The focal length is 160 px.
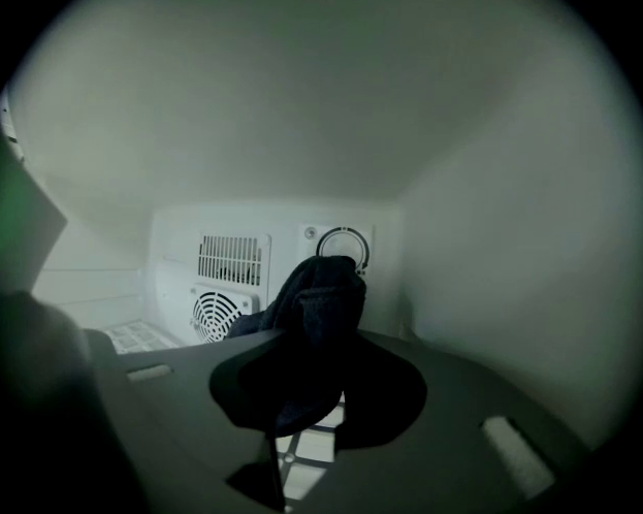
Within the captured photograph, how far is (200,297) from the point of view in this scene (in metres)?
0.147

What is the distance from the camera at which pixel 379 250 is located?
4.94 inches

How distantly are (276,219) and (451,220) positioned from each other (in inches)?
5.20

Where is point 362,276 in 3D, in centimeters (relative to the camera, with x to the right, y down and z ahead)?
(3.5, 1.6, 12.9)

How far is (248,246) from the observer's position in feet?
0.477

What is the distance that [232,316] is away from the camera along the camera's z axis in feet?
0.457

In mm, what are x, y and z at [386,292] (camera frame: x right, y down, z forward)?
(54, 30, 124)

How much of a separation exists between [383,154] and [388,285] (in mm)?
98

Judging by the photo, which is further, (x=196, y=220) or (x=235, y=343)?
(x=196, y=220)

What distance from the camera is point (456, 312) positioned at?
0.176 ft

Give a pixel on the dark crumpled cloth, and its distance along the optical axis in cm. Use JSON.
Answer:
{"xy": [320, 306], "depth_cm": 8.0}

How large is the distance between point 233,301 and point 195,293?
6.1cm

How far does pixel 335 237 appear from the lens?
132 mm

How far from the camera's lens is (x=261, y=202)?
13.9cm

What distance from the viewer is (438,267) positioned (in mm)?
71

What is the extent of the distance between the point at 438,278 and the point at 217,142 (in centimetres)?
13.7

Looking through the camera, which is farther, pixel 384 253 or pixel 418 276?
pixel 384 253
